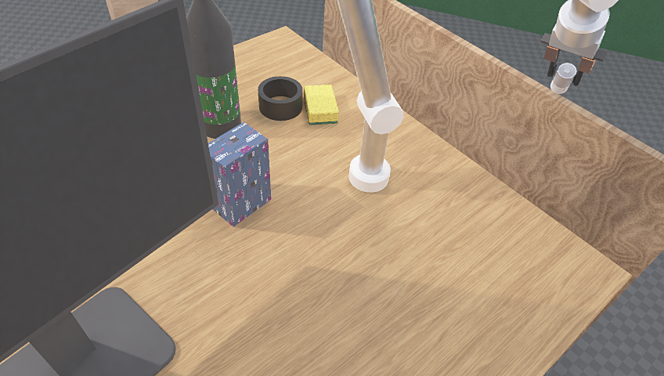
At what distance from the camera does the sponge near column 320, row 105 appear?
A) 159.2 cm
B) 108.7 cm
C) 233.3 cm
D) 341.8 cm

B

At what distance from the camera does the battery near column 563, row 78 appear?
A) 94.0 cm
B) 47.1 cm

A

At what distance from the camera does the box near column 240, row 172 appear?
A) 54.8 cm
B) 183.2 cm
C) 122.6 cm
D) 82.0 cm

D

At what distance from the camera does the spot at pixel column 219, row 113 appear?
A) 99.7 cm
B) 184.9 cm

A

